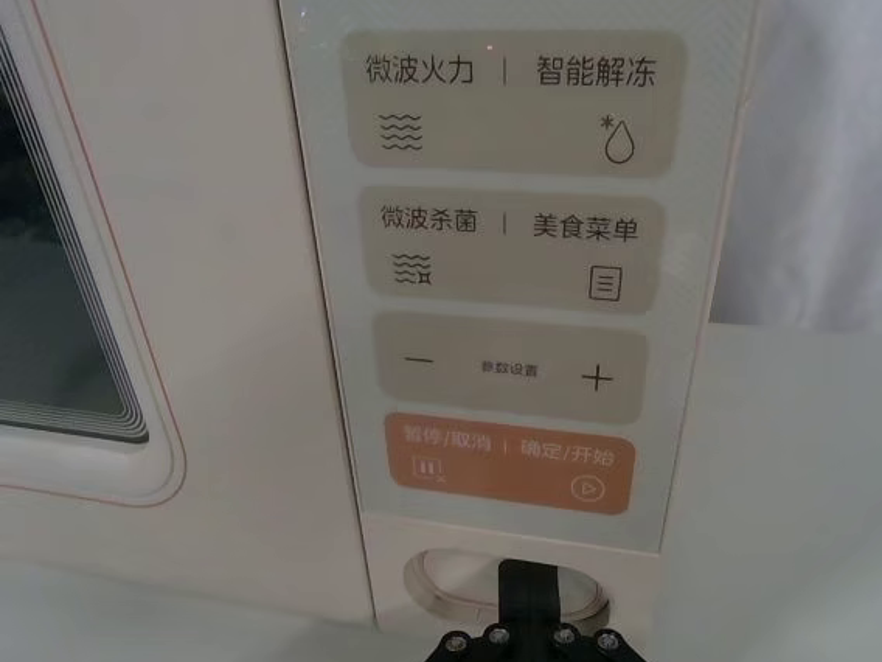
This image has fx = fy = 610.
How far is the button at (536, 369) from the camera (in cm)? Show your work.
True size ≈ 5.8 cm
Edge pixels: (376, 356), (642, 379)
Size in pixels = √((642 - 376)² + (379 - 356)²) = 267 px
Distance = focal length × true size / size in pixels = 610 × 5.8 / 267 = 13.3 cm
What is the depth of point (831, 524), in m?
0.25
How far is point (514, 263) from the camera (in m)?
0.12
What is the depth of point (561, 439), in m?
0.14
